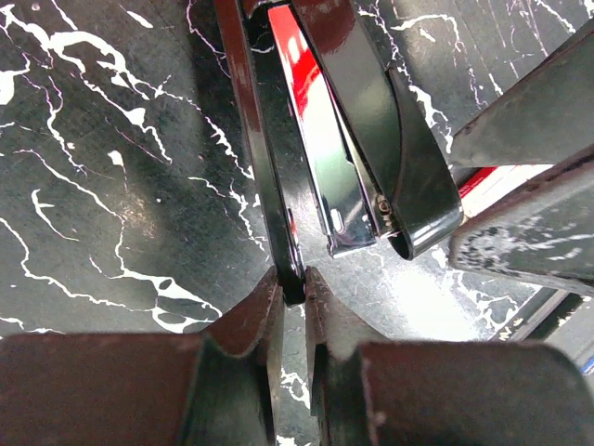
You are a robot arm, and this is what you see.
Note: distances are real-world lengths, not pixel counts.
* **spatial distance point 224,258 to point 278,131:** 3 in
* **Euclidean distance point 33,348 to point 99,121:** 6 in
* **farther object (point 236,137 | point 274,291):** point 236,137
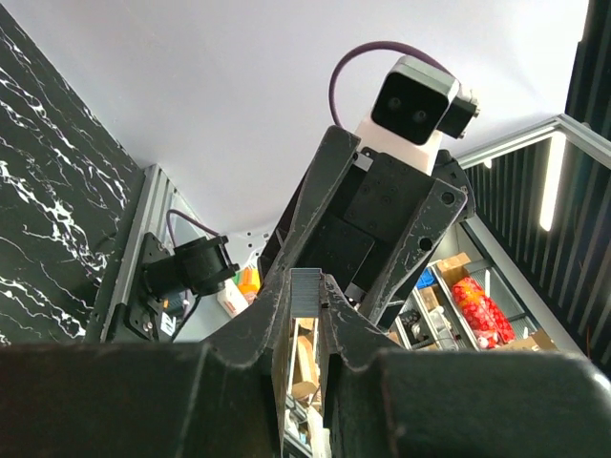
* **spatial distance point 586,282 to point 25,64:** 151 in
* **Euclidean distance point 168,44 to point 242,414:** 29 in
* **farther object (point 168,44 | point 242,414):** point 168,44
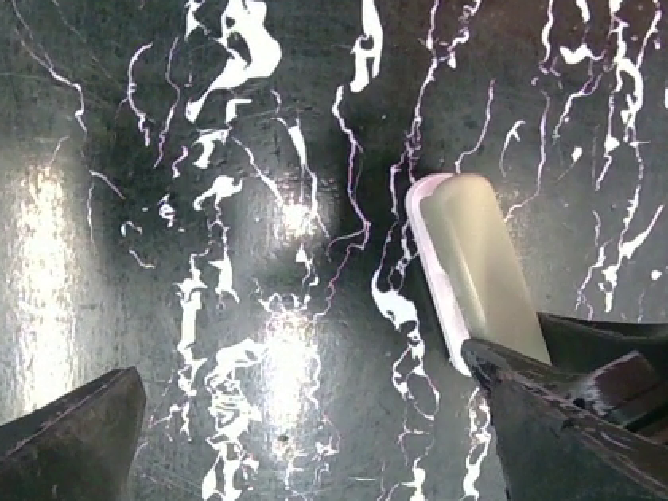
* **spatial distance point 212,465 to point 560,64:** 10 in
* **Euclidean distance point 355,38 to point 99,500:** 9 in
